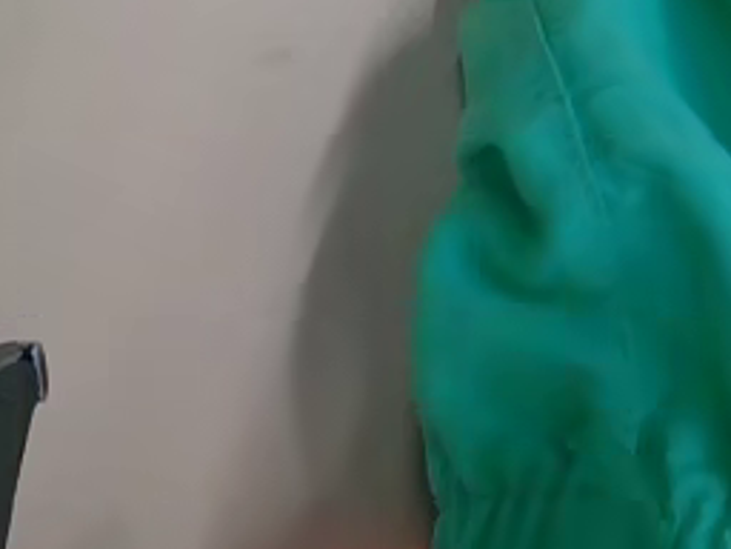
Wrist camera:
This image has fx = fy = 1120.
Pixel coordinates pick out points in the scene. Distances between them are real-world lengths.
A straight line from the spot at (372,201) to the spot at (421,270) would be 13mm long.
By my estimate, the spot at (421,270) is 137mm from the camera.
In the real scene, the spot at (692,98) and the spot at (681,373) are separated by 49mm, point to point.
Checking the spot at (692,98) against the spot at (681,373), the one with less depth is the spot at (681,373).
